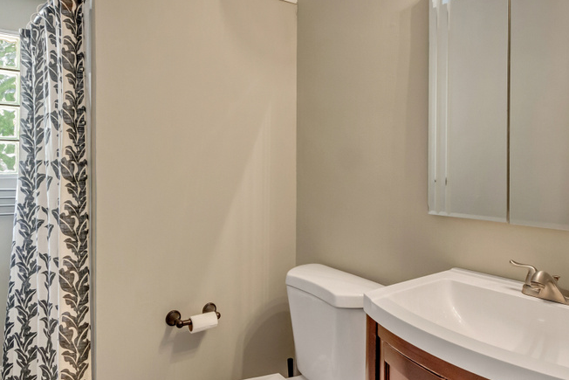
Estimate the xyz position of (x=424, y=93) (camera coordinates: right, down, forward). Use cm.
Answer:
(49, -34, 141)

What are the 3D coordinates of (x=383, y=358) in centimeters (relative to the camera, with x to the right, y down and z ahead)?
(24, 40, 101)

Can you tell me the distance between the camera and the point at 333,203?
182 centimetres

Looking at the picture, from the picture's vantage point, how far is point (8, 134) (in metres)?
2.50

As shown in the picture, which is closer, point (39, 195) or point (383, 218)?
point (383, 218)

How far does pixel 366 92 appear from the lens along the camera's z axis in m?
1.62

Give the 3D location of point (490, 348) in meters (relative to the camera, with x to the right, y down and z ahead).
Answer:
(0.37, 0.28, 0.75)

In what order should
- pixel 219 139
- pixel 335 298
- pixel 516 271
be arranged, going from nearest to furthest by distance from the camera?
pixel 516 271 → pixel 335 298 → pixel 219 139

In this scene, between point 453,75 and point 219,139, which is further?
point 219,139

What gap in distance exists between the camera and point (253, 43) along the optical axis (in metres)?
1.85

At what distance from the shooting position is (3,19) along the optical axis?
7.95ft

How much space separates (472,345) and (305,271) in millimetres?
945

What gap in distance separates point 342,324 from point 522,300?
0.59m

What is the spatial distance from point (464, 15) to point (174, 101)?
3.63 feet

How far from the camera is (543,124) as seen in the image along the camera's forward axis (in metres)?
1.10

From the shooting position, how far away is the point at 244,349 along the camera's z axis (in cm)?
193

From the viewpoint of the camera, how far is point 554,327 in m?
0.98

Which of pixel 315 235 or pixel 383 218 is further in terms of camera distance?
pixel 315 235

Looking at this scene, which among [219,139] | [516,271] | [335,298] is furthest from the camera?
[219,139]

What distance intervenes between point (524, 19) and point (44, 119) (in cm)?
194

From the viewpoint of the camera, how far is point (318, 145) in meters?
1.88

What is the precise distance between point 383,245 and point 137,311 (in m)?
0.98

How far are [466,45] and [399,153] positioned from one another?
0.43 metres
